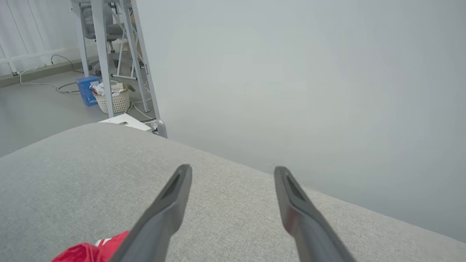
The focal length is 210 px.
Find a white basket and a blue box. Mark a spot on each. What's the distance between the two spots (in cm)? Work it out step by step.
White basket: at (120, 100), depth ≈ 150.4 cm
Blue box: at (84, 82), depth ≈ 164.3 cm
Offset in the image plane ≈ 40.7 cm
Depth offset = 164.3 - 150.4 = 13.9 cm
Distance = √(offset in the image plane² + depth offset²) = √(40.7² + 13.9²) = 43.0 cm
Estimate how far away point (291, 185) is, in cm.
9.2
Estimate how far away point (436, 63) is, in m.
0.315
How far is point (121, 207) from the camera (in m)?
0.317
